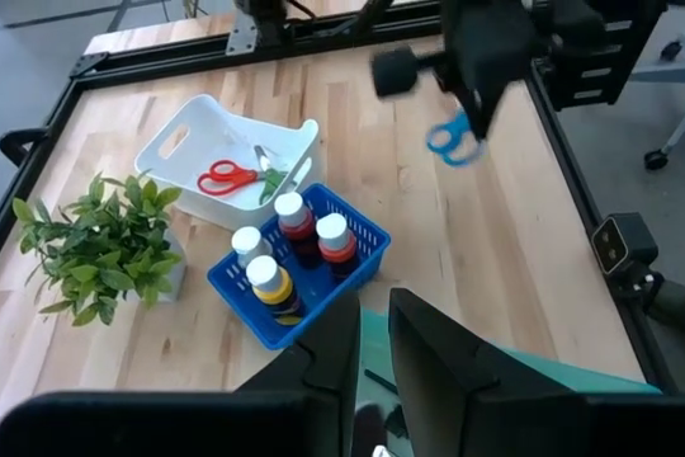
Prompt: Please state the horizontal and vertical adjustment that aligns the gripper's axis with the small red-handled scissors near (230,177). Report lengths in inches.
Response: Shift 5.8 in left and 2.2 in down.

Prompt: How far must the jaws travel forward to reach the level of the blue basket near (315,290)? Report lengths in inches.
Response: Estimated 11.5 in.

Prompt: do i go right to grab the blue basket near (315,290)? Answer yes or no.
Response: no

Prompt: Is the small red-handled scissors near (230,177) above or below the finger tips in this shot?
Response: In the shot, the small red-handled scissors near (230,177) is above the finger tips.

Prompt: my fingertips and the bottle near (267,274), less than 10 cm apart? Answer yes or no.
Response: no

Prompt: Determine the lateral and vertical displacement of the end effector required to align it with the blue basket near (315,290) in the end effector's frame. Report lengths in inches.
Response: Go 1.4 in left and 5.9 in down.

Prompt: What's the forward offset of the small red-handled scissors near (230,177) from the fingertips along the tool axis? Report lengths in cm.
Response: Close to 41.8 cm.

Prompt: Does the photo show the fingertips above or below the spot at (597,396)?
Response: The fingertips appear above the spot at (597,396) in the photo.

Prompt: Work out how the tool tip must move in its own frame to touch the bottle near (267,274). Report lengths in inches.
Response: You'd move 2.7 in left, 3.7 in down and 8.4 in forward.

